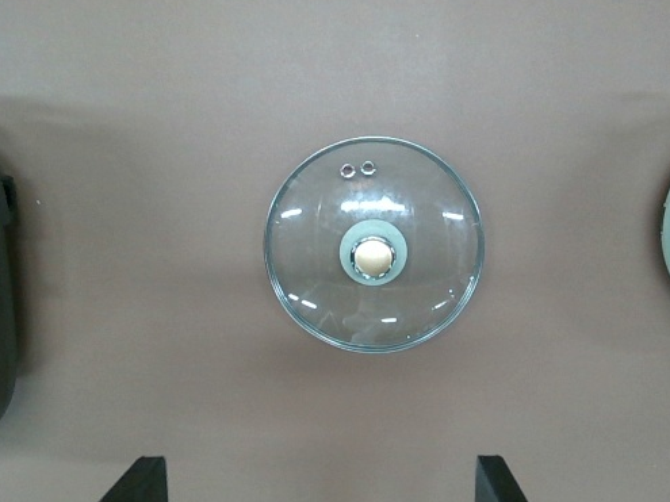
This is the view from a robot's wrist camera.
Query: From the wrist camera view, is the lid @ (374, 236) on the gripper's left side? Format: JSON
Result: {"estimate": false}
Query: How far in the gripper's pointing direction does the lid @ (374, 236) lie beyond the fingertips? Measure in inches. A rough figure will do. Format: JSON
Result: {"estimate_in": 15}
